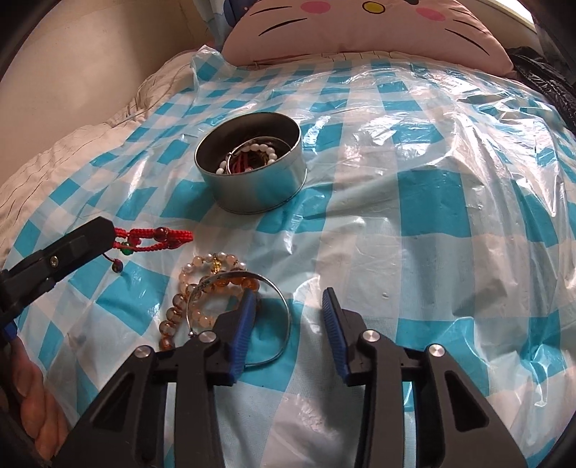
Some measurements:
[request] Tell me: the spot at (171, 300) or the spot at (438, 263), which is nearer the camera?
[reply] the spot at (438, 263)
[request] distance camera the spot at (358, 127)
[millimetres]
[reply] 224 millimetres
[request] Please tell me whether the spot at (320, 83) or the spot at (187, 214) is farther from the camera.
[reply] the spot at (320, 83)
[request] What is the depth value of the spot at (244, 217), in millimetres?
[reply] 187 millimetres
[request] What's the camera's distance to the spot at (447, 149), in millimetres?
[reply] 148 millimetres
